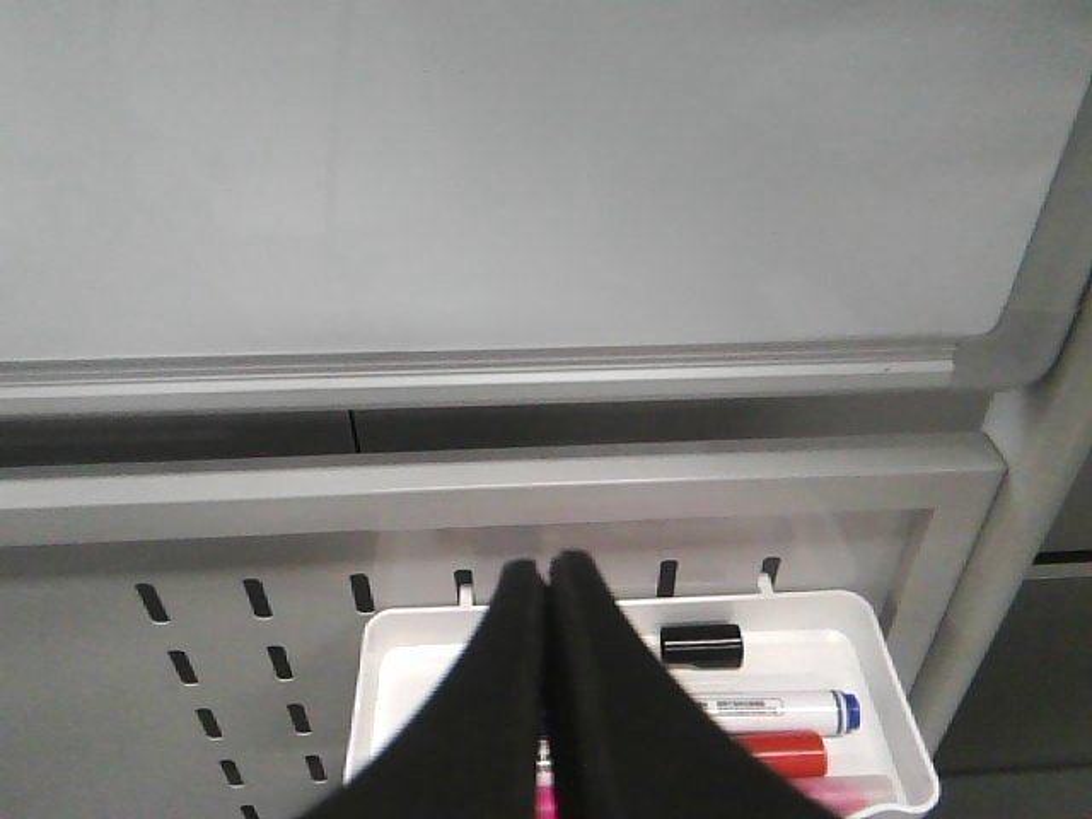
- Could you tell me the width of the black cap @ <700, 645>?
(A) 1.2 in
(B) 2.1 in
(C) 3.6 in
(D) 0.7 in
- (D)
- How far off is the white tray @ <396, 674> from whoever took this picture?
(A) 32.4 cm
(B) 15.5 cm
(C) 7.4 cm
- (A)
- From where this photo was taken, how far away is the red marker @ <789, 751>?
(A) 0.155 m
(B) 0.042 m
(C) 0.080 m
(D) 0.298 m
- (D)
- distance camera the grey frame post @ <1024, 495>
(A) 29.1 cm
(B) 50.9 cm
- (A)
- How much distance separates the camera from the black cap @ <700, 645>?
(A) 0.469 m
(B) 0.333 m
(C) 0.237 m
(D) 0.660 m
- (B)
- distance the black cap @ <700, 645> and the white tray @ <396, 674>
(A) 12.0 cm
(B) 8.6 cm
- (A)
